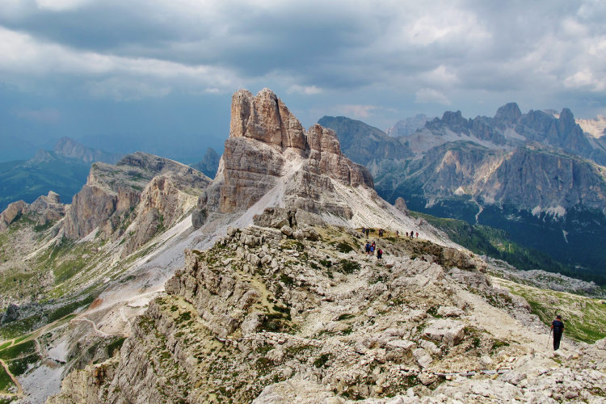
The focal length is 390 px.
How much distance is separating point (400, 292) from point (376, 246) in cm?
3849

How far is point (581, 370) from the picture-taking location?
16.9m

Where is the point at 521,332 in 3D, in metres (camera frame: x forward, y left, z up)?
(24.27, -13.65, -8.15)

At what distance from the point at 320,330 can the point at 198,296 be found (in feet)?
50.9

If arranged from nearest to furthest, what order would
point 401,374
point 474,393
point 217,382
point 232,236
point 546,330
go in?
point 474,393 < point 401,374 < point 217,382 < point 546,330 < point 232,236

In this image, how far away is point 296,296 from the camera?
3522 centimetres

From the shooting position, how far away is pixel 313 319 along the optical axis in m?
31.7

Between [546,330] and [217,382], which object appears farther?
[546,330]

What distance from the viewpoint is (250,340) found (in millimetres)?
27953

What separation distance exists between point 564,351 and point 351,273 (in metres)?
26.3

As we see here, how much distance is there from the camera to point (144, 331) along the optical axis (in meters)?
39.5

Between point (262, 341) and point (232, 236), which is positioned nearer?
point (262, 341)

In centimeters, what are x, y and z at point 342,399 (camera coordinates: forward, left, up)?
(1850, -187, -940)

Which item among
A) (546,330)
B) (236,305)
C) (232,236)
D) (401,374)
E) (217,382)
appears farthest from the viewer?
(232,236)

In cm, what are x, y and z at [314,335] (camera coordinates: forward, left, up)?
(2834, -85, -975)

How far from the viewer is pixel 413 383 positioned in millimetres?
19078

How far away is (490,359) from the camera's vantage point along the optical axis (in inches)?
782

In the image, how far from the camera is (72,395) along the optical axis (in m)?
41.2

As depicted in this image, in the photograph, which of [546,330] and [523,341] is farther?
[546,330]

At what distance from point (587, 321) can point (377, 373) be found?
80.7m

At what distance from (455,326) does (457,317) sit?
2760mm

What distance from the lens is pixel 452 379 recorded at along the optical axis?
18.6 meters

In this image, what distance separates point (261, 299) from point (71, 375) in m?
26.9
